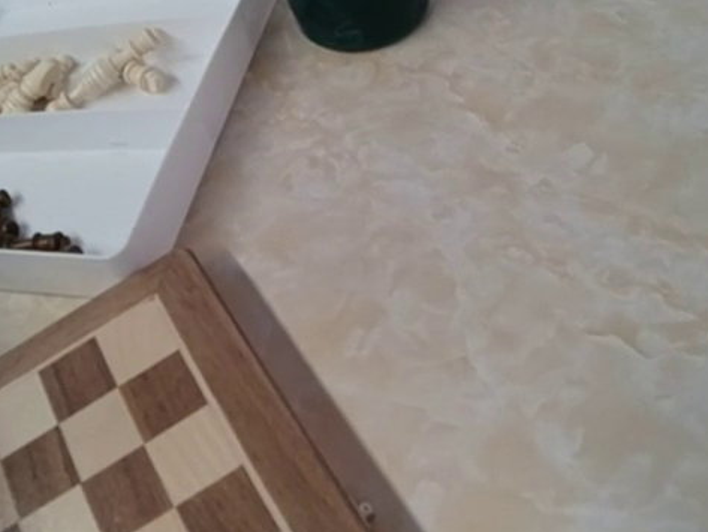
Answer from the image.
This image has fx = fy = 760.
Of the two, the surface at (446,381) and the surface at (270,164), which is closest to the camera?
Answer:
the surface at (446,381)
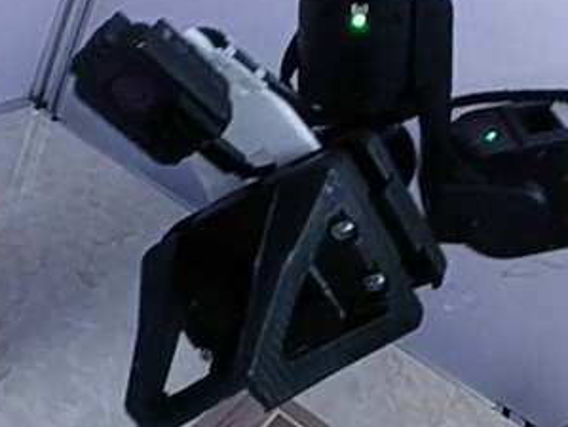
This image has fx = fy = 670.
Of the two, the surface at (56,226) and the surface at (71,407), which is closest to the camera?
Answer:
the surface at (71,407)
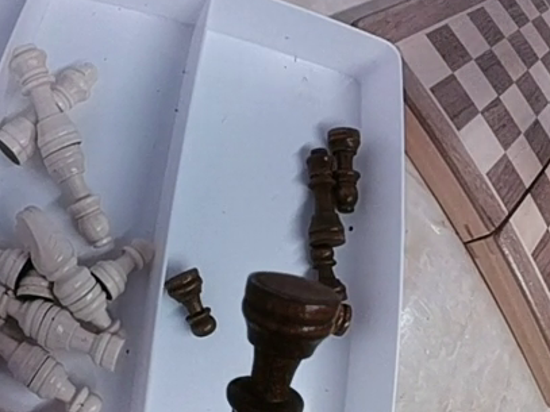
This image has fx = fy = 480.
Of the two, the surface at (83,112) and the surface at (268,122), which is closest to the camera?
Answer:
the surface at (83,112)
